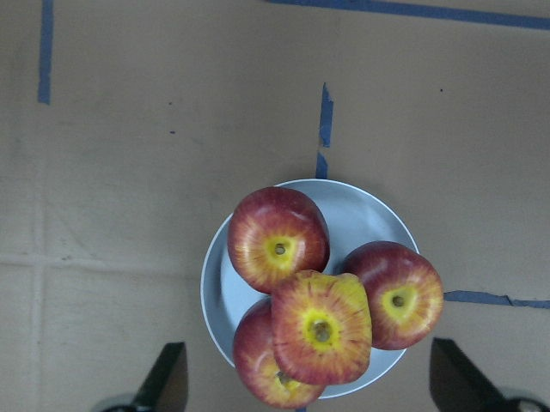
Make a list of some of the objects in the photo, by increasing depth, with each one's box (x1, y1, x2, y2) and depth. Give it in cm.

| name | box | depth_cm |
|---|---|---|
| red apple | [272, 270, 371, 385] | 22.2 |
| red apple | [228, 186, 329, 294] | 27.1 |
| red apple | [341, 240, 443, 350] | 27.9 |
| red apple | [233, 299, 325, 409] | 28.2 |
| light blue bowl | [200, 179, 419, 399] | 33.8 |

